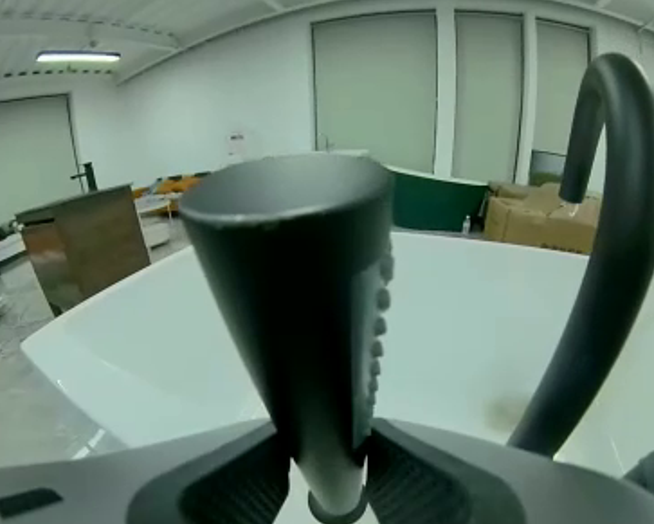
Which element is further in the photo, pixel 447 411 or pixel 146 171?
pixel 146 171

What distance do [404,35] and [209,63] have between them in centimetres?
271.8

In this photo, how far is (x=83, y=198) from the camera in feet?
3.428

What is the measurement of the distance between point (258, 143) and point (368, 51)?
1883mm

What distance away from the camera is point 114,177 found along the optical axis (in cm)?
419.4

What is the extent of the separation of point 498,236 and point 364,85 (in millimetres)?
2501

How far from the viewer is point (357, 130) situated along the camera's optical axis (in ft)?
10.935

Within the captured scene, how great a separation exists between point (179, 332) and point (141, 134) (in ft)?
17.502

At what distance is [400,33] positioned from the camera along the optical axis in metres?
2.706

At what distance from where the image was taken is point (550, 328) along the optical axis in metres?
0.587

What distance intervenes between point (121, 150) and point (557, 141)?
6.772m

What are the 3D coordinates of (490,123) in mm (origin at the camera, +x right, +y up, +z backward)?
(1907, 1651, -2746)

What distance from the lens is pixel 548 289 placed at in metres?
0.587

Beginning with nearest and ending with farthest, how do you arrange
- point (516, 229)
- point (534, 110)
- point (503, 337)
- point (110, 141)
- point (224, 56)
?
point (503, 337) → point (516, 229) → point (534, 110) → point (224, 56) → point (110, 141)

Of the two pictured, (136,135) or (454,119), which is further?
(136,135)

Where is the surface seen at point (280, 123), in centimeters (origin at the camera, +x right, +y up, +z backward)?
(-62.6, 187.9, -345.3)

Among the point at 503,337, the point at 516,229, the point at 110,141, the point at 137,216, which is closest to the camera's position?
the point at 503,337

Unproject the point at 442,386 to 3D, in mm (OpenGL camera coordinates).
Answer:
(342, -364, -718)

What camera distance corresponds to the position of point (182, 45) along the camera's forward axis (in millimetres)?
3241

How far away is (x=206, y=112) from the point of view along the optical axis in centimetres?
367.9

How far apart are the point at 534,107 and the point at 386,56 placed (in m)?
1.815

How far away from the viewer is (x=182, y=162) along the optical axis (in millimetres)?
4132

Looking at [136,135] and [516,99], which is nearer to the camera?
[516,99]
